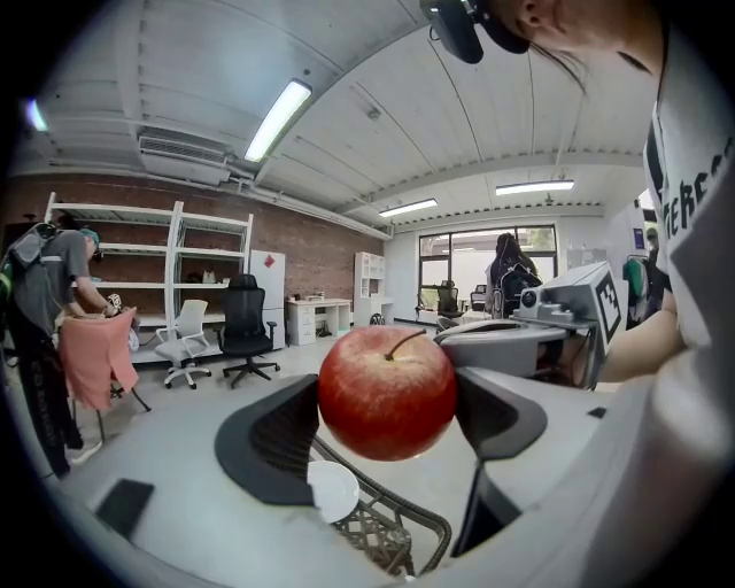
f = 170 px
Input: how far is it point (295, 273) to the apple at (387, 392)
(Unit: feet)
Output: Measured point to point, point (295, 273) and the apple at (387, 392) are 10.3 ft apart.
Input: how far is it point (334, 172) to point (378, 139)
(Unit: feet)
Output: Measured point to point, point (334, 172) and point (378, 139) are 2.9 ft apart.
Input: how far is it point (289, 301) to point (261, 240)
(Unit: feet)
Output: Measured point to point, point (289, 301) and point (261, 240) are 3.5 ft apart.
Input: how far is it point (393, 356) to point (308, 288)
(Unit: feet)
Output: Measured point to point, point (393, 356) and point (308, 288) are 10.6 ft apart.
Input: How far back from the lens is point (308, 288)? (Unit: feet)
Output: The photo places point (308, 288) at a depth of 10.0 ft.
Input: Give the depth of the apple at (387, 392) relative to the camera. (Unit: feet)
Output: The apple at (387, 392) appears at a camera distance of 0.2 ft.
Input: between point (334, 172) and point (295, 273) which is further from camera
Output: Comparing point (295, 273) and point (334, 172), the more distant object is point (295, 273).
